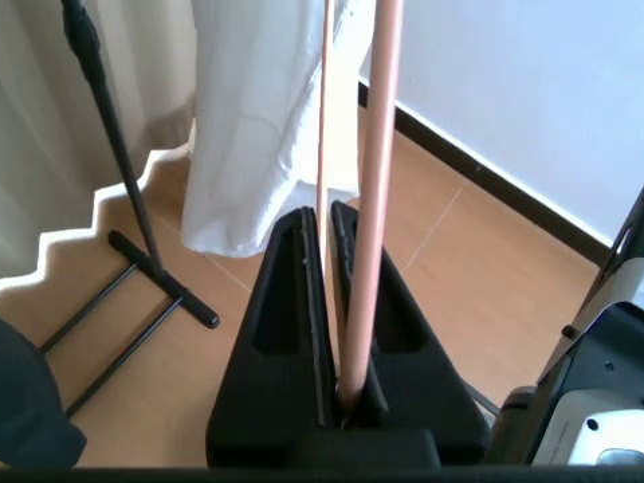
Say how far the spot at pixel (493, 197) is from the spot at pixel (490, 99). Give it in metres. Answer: 0.379m
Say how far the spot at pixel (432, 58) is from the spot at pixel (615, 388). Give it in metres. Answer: 1.261m
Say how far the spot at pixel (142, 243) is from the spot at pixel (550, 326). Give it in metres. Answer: 1.268m
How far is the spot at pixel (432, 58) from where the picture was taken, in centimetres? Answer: 138.8cm
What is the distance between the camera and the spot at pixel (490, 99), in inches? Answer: 54.4in
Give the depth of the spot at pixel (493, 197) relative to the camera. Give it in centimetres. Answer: 162.1cm
